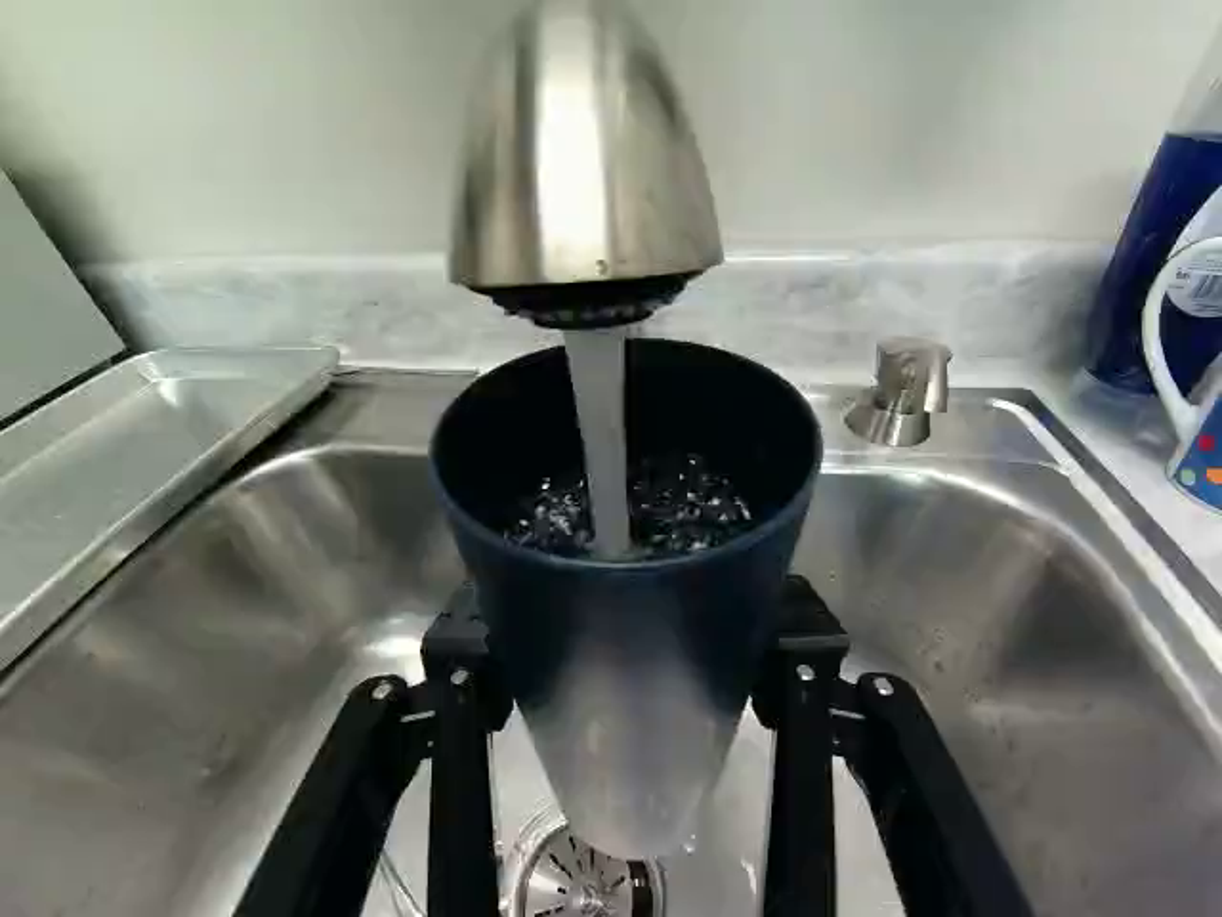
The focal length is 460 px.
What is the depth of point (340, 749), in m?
0.104
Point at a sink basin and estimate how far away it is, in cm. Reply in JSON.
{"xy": [172, 669], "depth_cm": 27.7}
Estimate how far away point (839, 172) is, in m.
0.321
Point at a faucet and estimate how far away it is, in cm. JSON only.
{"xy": [587, 163], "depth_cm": 7.1}
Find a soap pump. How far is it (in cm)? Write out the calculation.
Location: (904, 392)
Edges: (881, 443), (927, 342)
Apparent span = √((927 − 881)² + (443 − 342)²) = 111 px
Real span ≈ 6.8 cm
Depth = focal length × real span ÷ apparent span = 460 × 6.8 ÷ 111 = 28.2 cm
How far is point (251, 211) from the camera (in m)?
0.390
